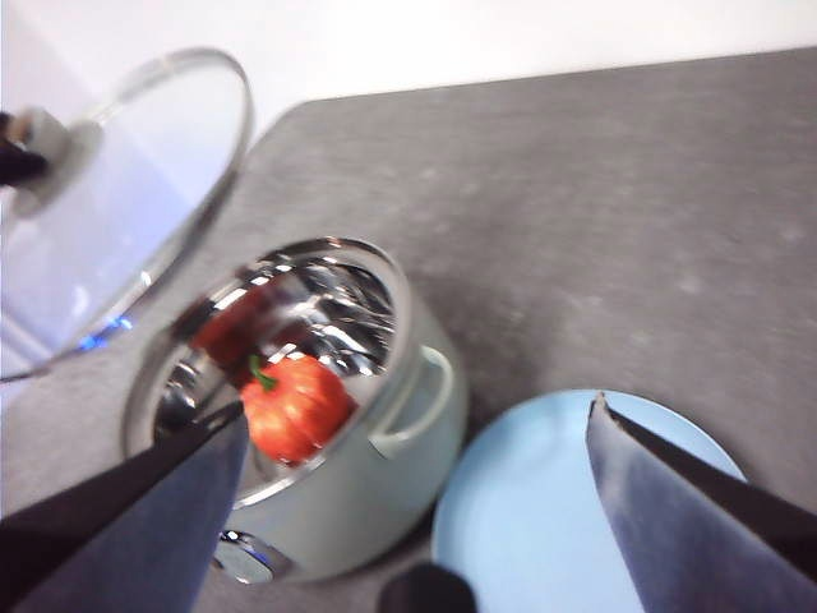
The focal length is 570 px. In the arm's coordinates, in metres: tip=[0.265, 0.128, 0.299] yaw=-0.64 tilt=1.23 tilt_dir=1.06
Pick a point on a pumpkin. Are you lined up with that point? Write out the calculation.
Pumpkin: at (292, 406)
Where the gripper would land if lowered vertically: below the image
Offset right in the image ≈ -0.155 m
Offset up in the image ≈ 0.174 m
Image right, in the arm's axes = (cos(yaw), sin(yaw)) = (cos(-0.64), sin(-0.64)) = (0.802, -0.597)
Image up, in the arm's axes = (-sin(yaw), cos(yaw)) = (0.597, 0.802)
Move = offset right × image right + offset up × image up = -0.155 × (0.802, -0.597) + 0.174 × (0.597, 0.802) = (-0.020, 0.232) m
Target = tip + move = (0.265, 0.128) + (-0.020, 0.232) = (0.245, 0.360) m
Distance to move = √((-0.020)² + 0.232²) = 0.233 m
Lined up (within 0.02 m)? 0.233 ≥ 0.02, so no
